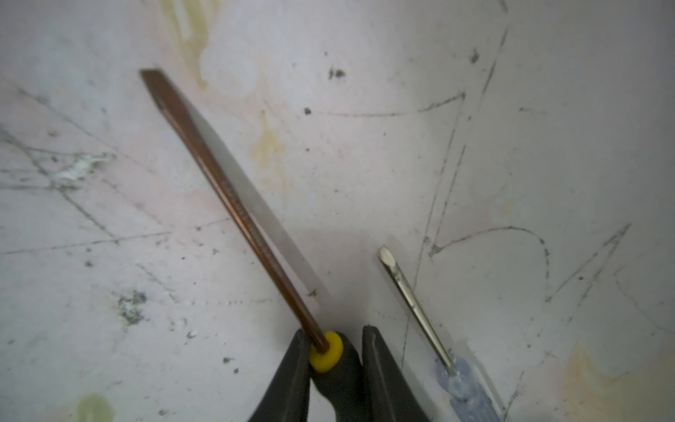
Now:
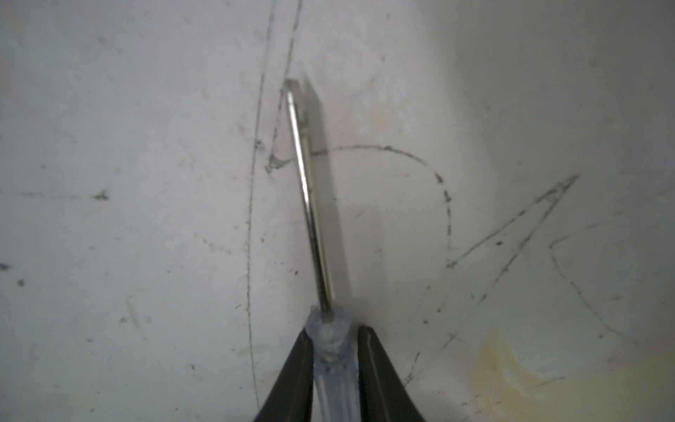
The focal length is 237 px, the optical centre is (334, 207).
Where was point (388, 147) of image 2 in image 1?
[510, 226]
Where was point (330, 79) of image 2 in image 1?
[477, 191]
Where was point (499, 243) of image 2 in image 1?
[580, 278]
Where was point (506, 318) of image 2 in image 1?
[586, 332]
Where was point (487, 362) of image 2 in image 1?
[572, 370]
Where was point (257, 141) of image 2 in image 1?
[426, 237]
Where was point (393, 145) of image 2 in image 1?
[513, 225]
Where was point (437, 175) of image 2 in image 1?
[540, 239]
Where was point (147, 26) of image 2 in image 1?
[367, 179]
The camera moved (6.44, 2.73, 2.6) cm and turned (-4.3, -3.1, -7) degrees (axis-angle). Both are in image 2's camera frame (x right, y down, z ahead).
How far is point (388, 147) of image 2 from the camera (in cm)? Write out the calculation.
Same point in image 1: (510, 226)
Lens distortion: small
Corrected for the turn = (510, 226) rotated by (4.3, 3.1, 7) degrees = (527, 231)
Disparity in x = 527 − 388 = 139 px
Pixels from centre = 527 − 334 = 193 px
Depth = (focal length × move right − pixels from centre × move ahead) ÷ disparity = (237 × 6.44 − 193 × 2.6) ÷ 139 = (1526.28 − 501.8) ÷ 139 = 1024.48 ÷ 139 = 7.4 cm
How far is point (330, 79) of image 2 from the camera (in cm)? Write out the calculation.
Same point in image 1: (477, 191)
Lens distortion: small, but non-square pixels can throw off triangulation
Depth ≈ 6.5 cm
